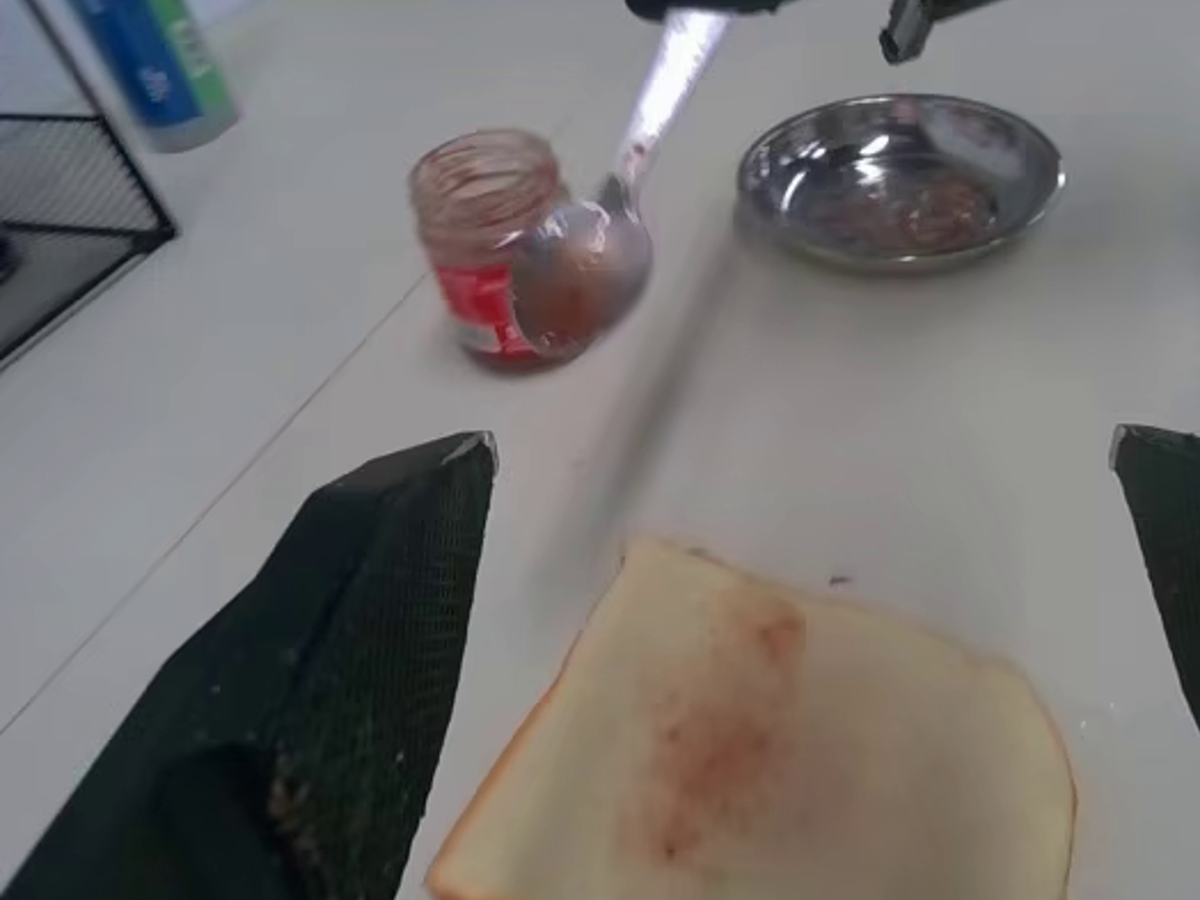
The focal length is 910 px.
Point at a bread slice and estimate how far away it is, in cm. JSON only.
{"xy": [770, 766], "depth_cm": 23.7}
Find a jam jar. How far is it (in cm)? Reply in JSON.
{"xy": [484, 246], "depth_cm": 34.1}
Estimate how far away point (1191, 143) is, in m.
0.448
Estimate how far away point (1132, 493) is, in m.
0.098
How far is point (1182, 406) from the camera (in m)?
0.321
